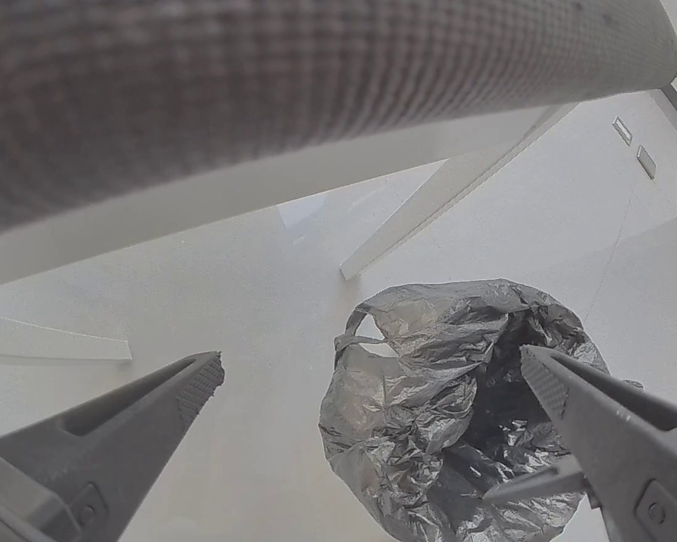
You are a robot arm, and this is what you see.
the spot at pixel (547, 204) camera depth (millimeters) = 643
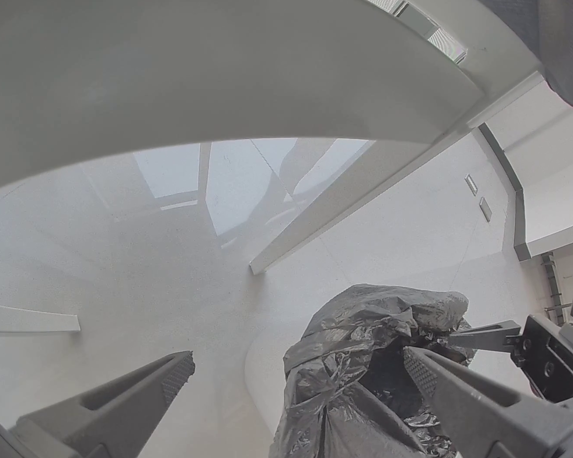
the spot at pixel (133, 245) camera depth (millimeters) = 337
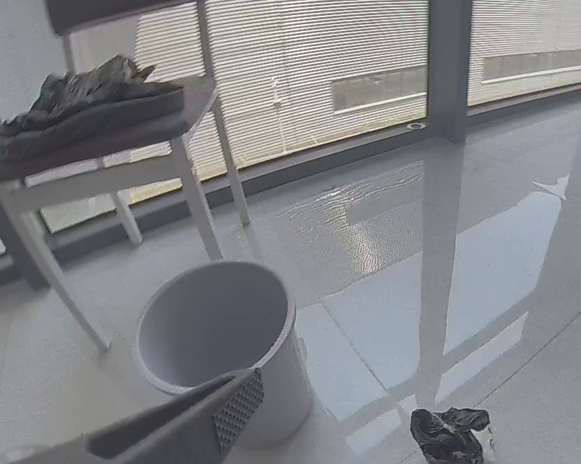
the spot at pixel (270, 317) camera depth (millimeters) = 606
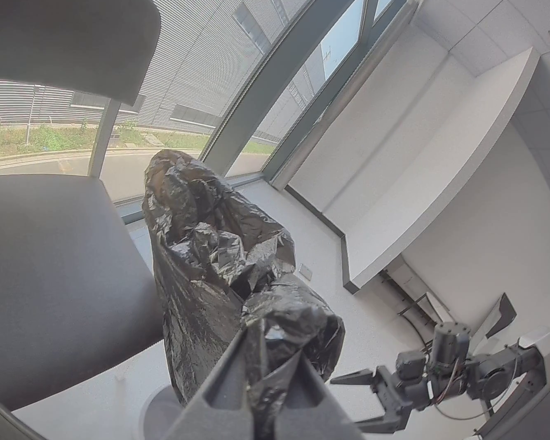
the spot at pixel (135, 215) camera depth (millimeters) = 871
